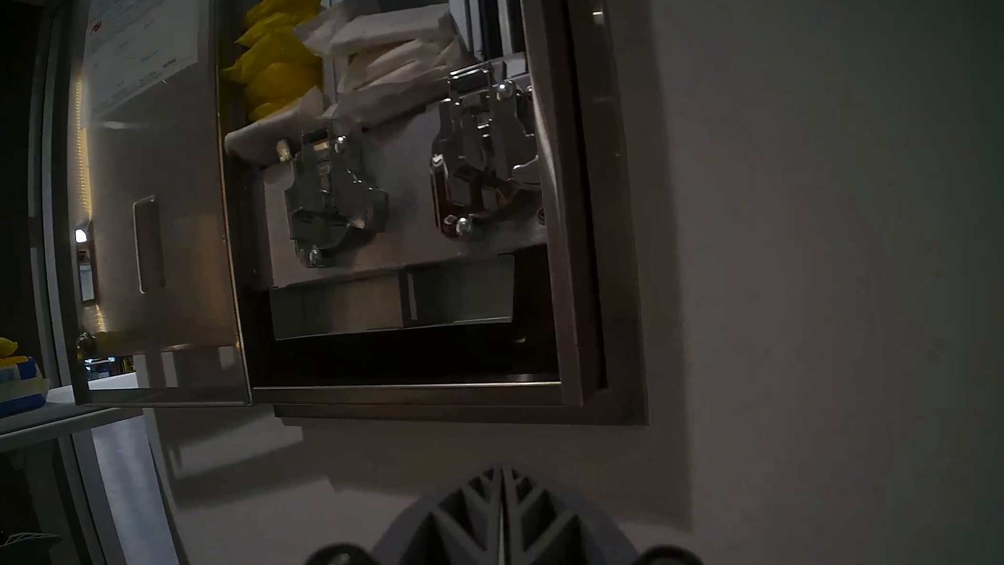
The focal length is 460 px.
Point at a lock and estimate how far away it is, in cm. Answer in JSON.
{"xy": [483, 154], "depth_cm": 26.1}
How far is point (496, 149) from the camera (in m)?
0.26
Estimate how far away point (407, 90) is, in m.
0.29
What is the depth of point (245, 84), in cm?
35.9
